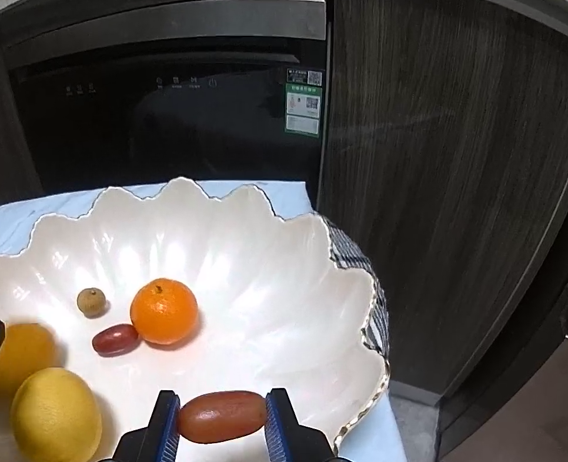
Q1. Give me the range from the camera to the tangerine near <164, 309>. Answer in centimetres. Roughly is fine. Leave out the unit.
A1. 22

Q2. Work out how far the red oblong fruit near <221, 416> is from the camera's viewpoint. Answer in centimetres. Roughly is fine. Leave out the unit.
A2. 10

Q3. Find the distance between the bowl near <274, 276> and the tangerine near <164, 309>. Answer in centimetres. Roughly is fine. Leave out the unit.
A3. 8

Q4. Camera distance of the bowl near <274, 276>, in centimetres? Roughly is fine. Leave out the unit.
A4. 26

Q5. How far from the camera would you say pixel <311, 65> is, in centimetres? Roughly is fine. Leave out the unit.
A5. 40

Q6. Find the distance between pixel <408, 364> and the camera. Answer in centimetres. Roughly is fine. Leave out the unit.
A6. 62

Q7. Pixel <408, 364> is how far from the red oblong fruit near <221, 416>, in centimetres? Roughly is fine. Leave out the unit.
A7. 61

